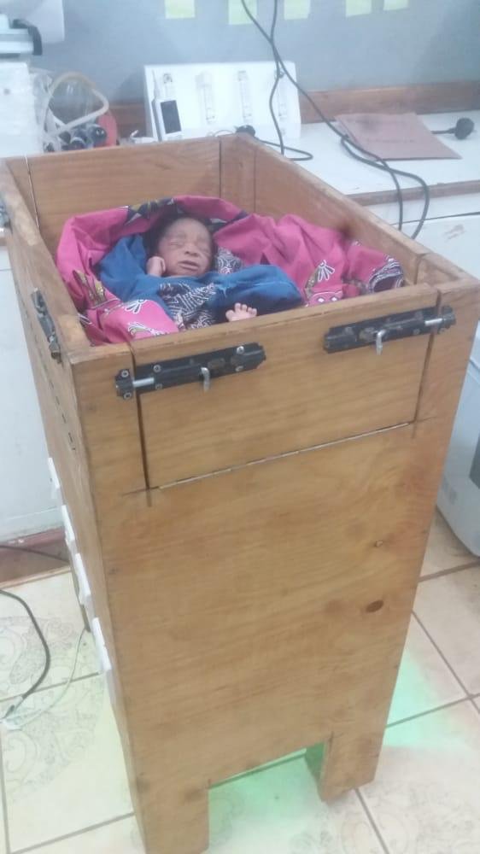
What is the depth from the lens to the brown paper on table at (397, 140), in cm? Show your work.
Edges: (335, 121), (458, 158)
Physical size across the line of sight: about 27.7 cm
Size in pixels = sqrt((458 - 335)^2 + (158 - 121)^2) = 128 px
Focal length: about 690 px
Distance = focal length * physical size / size in pixels = 690 * 27.7 / 128 = 149.3 cm
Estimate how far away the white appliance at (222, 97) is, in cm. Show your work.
Edges: (146, 102), (299, 102)
Physical size across the line of sight: about 31.1 cm
Size in pixels = 299 - 146 = 153 px
Distance = focal length * physical size / size in pixels = 690 * 31.1 / 153 = 140.3 cm
